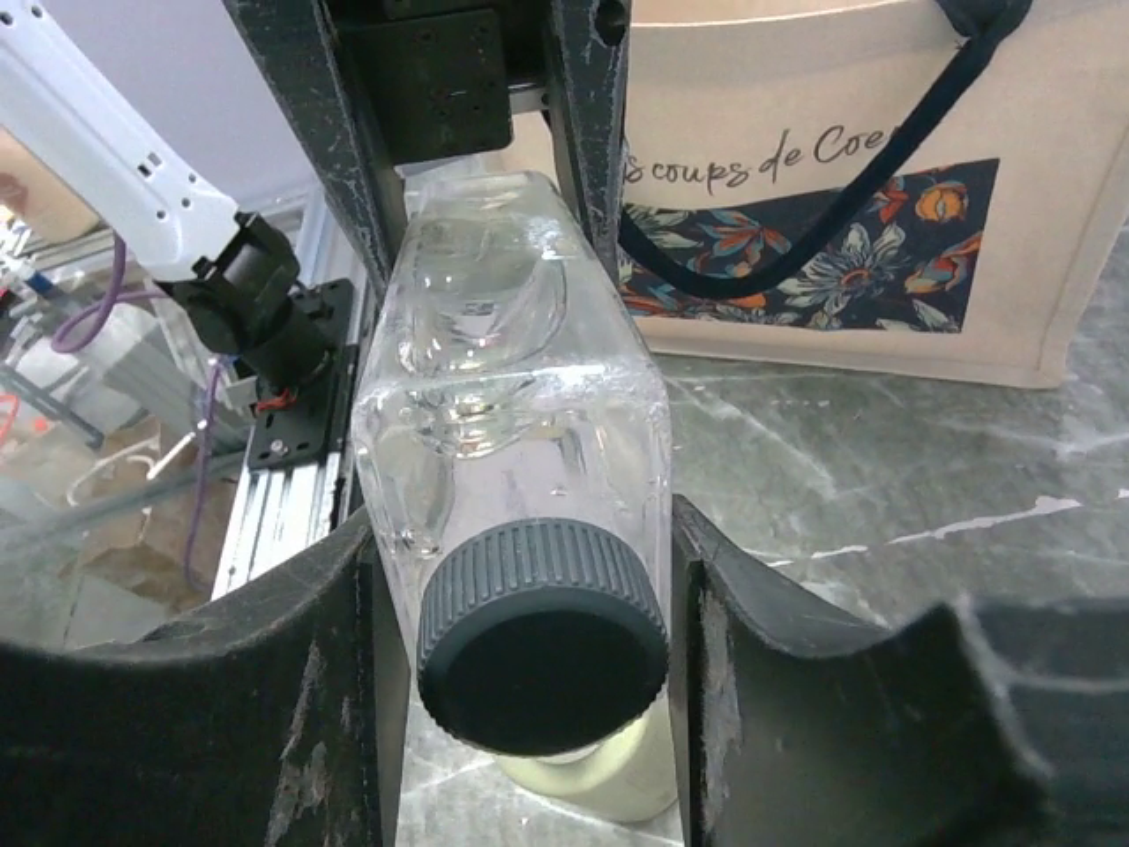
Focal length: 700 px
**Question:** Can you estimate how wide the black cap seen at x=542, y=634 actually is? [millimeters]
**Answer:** 32 mm

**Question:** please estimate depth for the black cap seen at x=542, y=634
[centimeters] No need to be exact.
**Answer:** 9 cm

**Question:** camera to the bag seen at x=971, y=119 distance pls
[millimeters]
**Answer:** 307 mm

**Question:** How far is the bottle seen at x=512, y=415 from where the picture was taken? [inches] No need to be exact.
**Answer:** 4 in

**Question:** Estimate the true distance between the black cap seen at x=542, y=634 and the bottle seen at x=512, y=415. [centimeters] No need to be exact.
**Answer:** 3 cm

